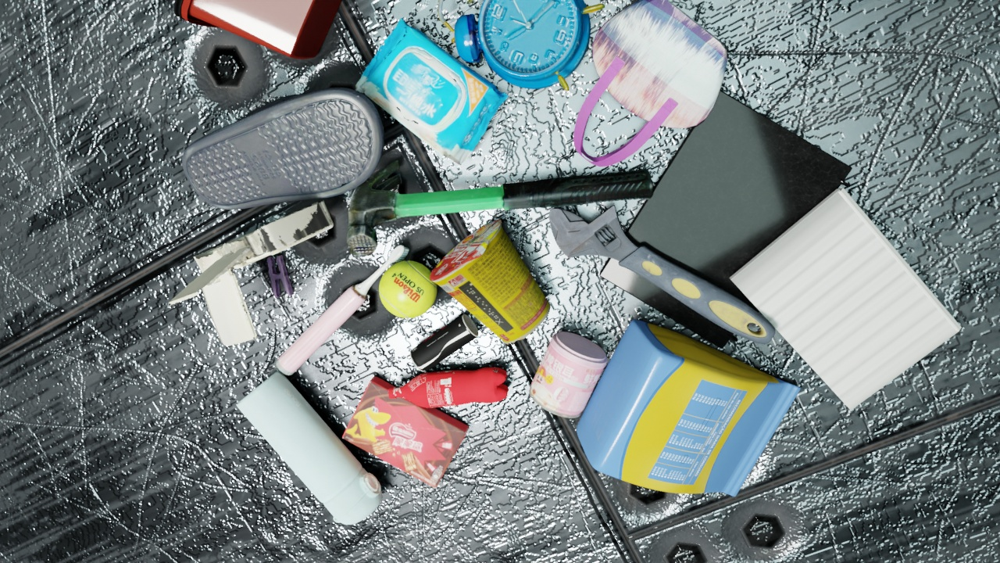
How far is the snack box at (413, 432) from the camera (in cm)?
88.1
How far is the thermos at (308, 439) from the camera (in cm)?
88.1
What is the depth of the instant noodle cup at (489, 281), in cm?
79.0
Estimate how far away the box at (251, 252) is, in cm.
76.6
